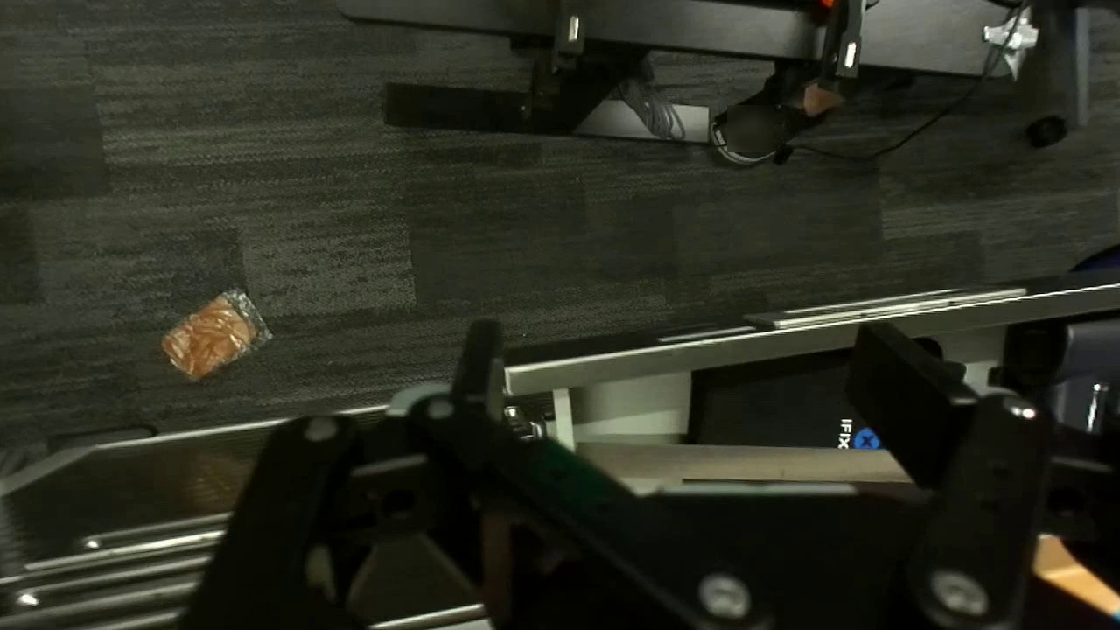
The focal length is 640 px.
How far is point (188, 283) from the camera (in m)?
1.26
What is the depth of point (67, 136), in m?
1.21
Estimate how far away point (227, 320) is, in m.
1.27
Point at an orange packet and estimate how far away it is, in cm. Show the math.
Position in the image: (209, 337)
Edge pixels: (171, 362), (256, 310)
Apparent size = √((256 − 171)² + (362 − 310)²) = 100 px
True size ≈ 18.8 cm
Distance = focal length × true size / apparent size = 640 × 18.8 / 100 = 120.3 cm
